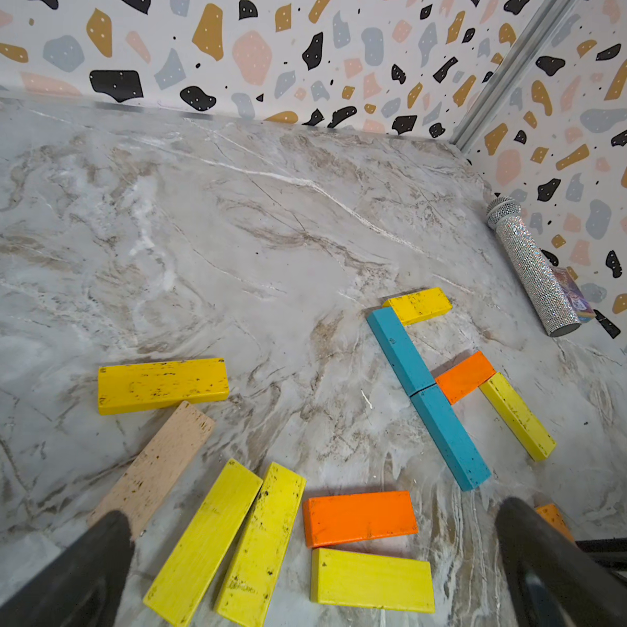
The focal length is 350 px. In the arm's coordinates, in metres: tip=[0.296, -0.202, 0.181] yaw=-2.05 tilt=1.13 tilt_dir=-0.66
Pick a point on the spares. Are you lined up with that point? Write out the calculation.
Spares: pixel (229, 542)
Where the gripper would land, going straight down: (208, 567)
Gap right in the image ≈ 0.011 m
Gap up in the image ≈ 0.013 m
Image right, in the arm's axes = (cos(yaw), sin(yaw)) = (cos(-2.05), sin(-2.05)) = (-0.461, -0.887)
Image up, in the arm's axes = (-sin(yaw), cos(yaw)) = (0.887, -0.461)
Move = gap right × image right + gap up × image up = 0.011 × (-0.461, -0.887) + 0.013 × (0.887, -0.461) = (0.006, -0.016) m
Goal = tip + move = (0.296, -0.202) + (0.006, -0.016) = (0.302, -0.218) m
Distance to move = √(0.006² + (-0.016)²) = 0.017 m
Lined up (within 0.02 m)? 0.017 < 0.02, so yes
